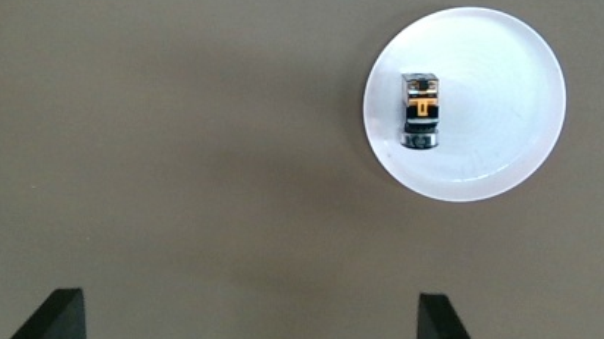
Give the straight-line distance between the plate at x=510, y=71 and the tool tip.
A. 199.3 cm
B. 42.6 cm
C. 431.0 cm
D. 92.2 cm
B
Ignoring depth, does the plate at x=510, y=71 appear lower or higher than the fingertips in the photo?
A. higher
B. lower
A
